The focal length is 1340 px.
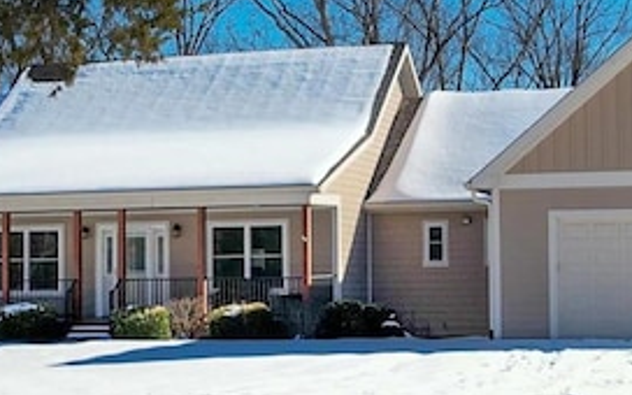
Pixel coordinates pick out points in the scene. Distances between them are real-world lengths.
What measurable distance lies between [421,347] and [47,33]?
432 inches

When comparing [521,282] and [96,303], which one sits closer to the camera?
[521,282]

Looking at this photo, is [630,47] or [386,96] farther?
[386,96]

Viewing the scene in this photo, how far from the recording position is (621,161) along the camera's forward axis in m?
20.9

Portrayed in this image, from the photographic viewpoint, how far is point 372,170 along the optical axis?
2712 cm

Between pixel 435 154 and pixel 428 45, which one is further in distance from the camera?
pixel 428 45

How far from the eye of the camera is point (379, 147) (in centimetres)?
2778

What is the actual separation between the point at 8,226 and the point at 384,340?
786 centimetres

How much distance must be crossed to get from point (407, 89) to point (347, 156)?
19.3 ft

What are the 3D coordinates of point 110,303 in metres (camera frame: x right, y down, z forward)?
(-3.98, 2.05, 26.03)

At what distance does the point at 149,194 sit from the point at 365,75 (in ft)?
20.3

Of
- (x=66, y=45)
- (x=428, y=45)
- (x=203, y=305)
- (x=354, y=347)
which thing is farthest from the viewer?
(x=428, y=45)

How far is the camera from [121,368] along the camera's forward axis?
1784cm

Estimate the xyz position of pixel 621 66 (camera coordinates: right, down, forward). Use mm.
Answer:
(4802, -2064, 21029)

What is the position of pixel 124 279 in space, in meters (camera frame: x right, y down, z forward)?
(-3.64, 1.56, 25.49)

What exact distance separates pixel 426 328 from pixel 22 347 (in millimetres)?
7685

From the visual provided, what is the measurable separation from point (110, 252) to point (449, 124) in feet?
25.2

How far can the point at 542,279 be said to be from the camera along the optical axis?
21.2 meters

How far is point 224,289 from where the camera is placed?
25.5 meters

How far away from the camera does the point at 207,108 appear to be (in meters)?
28.4

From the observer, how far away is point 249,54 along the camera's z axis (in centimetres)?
3006

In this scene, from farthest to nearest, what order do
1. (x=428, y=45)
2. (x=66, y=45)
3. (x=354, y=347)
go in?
(x=428, y=45), (x=354, y=347), (x=66, y=45)

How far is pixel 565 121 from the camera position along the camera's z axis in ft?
69.6
